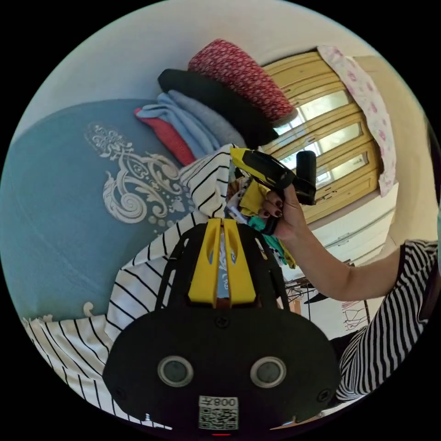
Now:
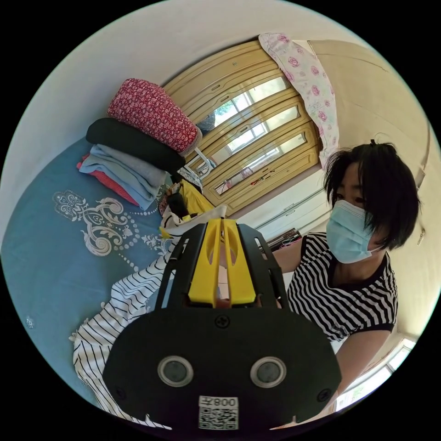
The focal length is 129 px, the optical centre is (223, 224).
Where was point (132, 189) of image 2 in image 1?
[201, 151]
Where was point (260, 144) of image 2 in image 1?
[325, 159]
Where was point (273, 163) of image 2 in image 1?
[336, 183]
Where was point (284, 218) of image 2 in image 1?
[336, 248]
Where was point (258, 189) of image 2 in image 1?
[317, 210]
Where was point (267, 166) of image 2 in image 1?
[330, 184]
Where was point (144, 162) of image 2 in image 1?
[226, 122]
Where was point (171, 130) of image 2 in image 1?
[269, 91]
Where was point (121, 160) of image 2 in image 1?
[195, 111]
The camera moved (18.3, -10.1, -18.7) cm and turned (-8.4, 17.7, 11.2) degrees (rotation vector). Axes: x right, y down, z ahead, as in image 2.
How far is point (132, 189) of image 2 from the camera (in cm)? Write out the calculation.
Match in image 1: (201, 151)
Lens distortion: too large to triangulate
Estimated depth ≈ 47.8 cm
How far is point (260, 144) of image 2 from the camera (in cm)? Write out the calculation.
Match in image 1: (325, 159)
Lens distortion: too large to triangulate
Estimated depth ≈ 158.5 cm
